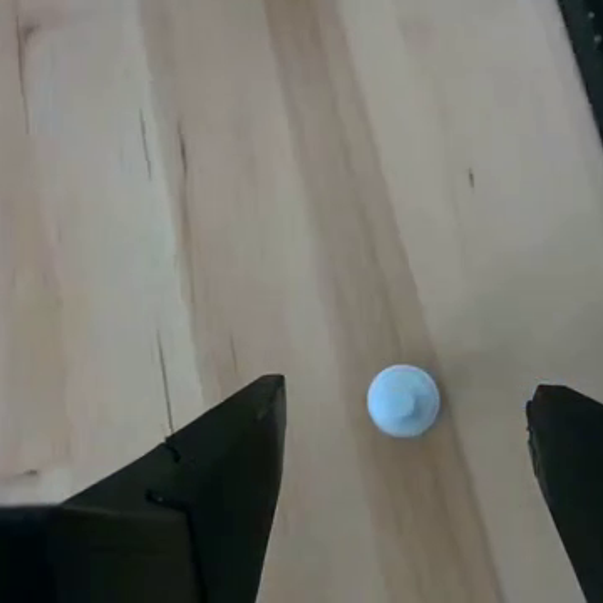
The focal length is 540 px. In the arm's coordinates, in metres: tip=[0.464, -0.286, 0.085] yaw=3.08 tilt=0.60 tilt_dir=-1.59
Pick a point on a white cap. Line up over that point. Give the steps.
White cap: pixel (406, 402)
Where the gripper would land: (407, 408)
Gap right in the image ≈ 0.000 m
Gap up in the image ≈ 0.002 m
Image right, in the arm's axes = (cos(yaw), sin(yaw)) = (cos(3.08), sin(3.08)) = (-0.998, 0.062)
Image up, in the arm's axes = (-sin(yaw), cos(yaw)) = (-0.062, -0.998)
Move = gap right × image right + gap up × image up = 0.000 × (-0.998, 0.062) + 0.002 × (-0.062, -0.998) = (0.000, -0.002) m
New position = tip + move = (0.464, -0.286) + (0.000, -0.002) = (0.464, -0.288) m
Distance to move = √(0.000² + (-0.002)²) = 0.002 m
Lined up before moving (within 0.02 m)? 0.002 < 0.02, so yes
